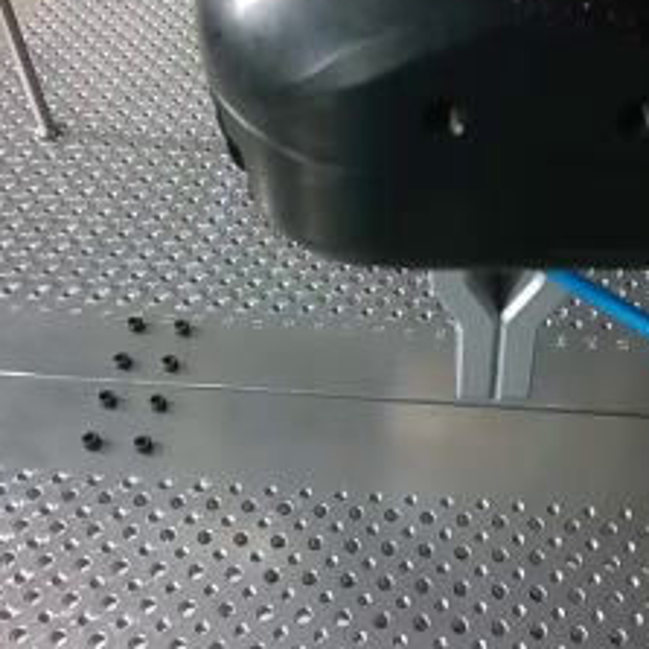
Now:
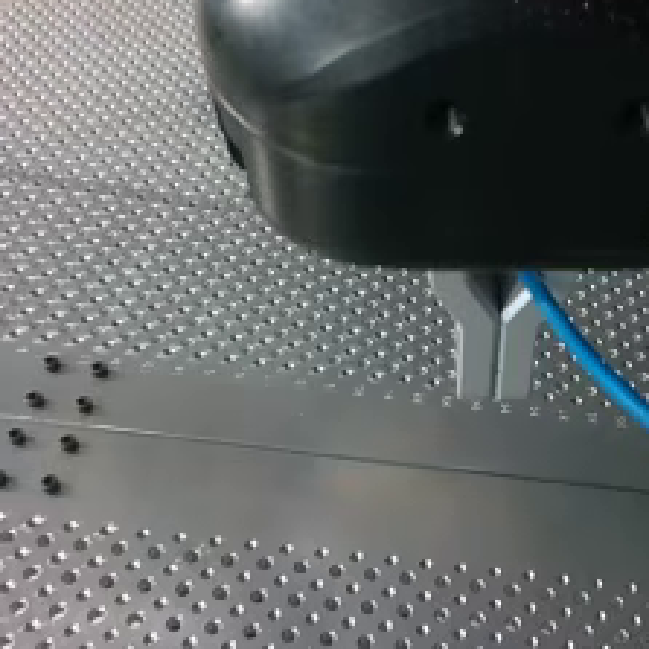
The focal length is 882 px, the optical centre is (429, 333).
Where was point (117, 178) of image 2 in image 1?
[185, 132]
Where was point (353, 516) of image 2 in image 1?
[441, 462]
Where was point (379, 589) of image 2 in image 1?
[472, 534]
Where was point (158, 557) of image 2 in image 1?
[252, 511]
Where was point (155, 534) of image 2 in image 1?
[247, 488]
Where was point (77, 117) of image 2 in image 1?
[140, 72]
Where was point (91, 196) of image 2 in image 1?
[161, 152]
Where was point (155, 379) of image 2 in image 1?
[237, 334]
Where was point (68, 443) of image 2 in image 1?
[157, 403]
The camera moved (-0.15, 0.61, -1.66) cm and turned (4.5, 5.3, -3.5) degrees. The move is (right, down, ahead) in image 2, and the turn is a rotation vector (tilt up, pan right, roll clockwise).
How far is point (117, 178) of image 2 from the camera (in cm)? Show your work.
Same point in image 1: (185, 132)
Lens distortion: small
Corrected for the turn = (185, 132) rotated by (-4.5, -5.3, 3.5) degrees = (110, 182)
Disparity in x = 110 - 117 = -7 px, too small to triangulate
Estimated depth ≈ 71.5 cm
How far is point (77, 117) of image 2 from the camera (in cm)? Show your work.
Same point in image 1: (140, 72)
Lens distortion: small
Corrected for the turn = (140, 72) rotated by (-4.5, -5.3, 3.5) degrees = (69, 118)
Disparity in x = 69 - 77 = -8 px, too small to triangulate
Estimated depth ≈ 76.8 cm
